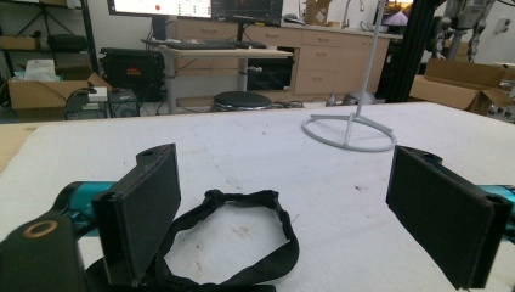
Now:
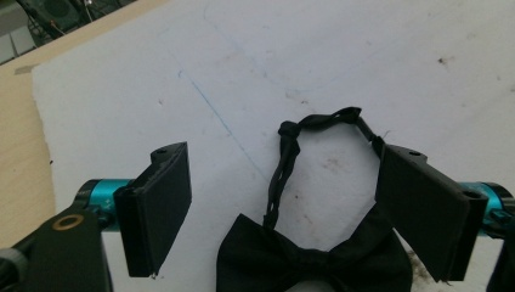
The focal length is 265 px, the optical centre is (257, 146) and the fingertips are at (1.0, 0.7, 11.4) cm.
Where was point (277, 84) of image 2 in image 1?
[223, 173]
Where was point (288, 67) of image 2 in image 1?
[237, 166]
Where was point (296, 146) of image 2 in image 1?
[214, 204]
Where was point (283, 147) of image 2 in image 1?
[203, 202]
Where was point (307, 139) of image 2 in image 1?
[229, 210]
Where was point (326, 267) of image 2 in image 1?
out of view
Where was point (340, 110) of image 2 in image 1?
[262, 191]
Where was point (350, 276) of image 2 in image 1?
out of view
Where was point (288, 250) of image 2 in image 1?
[162, 273]
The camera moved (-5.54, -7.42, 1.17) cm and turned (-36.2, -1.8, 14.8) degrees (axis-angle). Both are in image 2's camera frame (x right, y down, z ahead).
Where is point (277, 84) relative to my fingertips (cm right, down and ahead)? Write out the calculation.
In image 1: (223, 173)
Lens distortion: small
Without the rotation = (223, 173) rotated by (36.2, 1.8, -14.8) degrees = (212, 2)
Shift in y = 2 - 84 = -82 px
Pixels from centre = 2 - 146 = -144 px
Depth = (focal length * move down - pixels from centre * move ahead) / shift = (265 * (-7.42) - (-144) * 1.17) / (-82) = (-1966.3 - (-168.48)) / (-82) = -1797.82 / (-82) = 21.9 cm
Right of the camera = (x - centre x) * depth / focal length = (277 - 257) * 21.9 / 265 = 1.7 cm
Down from the camera = (y - centre y) * depth / focal length = (84 - 146) * 21.9 / 265 = -5.1 cm
Offset = (right, down, depth) - fingertips = (1.7, -5.1, 21.9) - (1.0, 0.7, 11.4) = (0.7, -5.8, 10.5) cm
Would the fingertips close on that exact spot? no
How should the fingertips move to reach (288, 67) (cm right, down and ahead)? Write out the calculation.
In image 1: (237, 166)
Lens distortion: small
Without the rotation = (237, 166) rotated by (36.2, 1.8, -14.8) degrees = (225, -12)
Shift in y = -12 - 67 = -79 px
Pixels from centre = -12 - 146 = -158 px
Depth = (focal length * move down - pixels from centre * move ahead) / shift = (265 * (-7.42) - (-158) * 1.17) / (-79) = (-1966.3 - (-184.86)) / (-79) = -1781.44 / (-79) = 22.5 cm
Right of the camera = (x - centre x) * depth / focal length = (288 - 257) * 22.5 / 265 = 2.6 cm
Down from the camera = (y - centre y) * depth / focal length = (67 - 146) * 22.5 / 265 = -6.7 cm
Offset = (right, down, depth) - fingertips = (2.6, -6.7, 22.5) - (1.0, 0.7, 11.4) = (1.6, -7.4, 11.1) cm
Would the fingertips close on that exact spot? no
